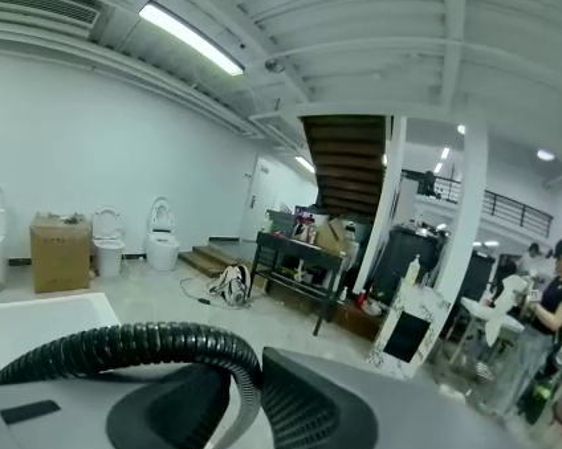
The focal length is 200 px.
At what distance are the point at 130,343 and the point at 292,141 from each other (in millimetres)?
4359

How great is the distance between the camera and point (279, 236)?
7.217 feet

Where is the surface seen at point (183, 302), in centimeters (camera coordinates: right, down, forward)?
(-98.9, 79.4, 177.8)

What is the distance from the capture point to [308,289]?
86.02 inches

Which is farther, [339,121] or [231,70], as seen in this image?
[339,121]

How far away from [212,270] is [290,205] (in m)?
3.706

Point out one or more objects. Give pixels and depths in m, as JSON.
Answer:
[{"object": "hose", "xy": [138, 346], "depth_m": 0.061}]

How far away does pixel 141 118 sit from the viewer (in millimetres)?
2181

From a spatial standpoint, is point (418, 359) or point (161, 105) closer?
point (418, 359)

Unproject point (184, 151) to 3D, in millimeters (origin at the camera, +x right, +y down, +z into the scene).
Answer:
(-1460, -1189, 2861)

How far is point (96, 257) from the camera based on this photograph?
1.634m

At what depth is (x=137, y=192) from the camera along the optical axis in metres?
2.332

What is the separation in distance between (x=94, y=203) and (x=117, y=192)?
0.326 m

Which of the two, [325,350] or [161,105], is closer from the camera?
[325,350]

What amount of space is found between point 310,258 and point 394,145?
69.56 inches

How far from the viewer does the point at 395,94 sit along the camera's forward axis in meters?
2.095

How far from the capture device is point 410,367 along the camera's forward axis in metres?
1.356

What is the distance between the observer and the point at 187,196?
3.055 metres
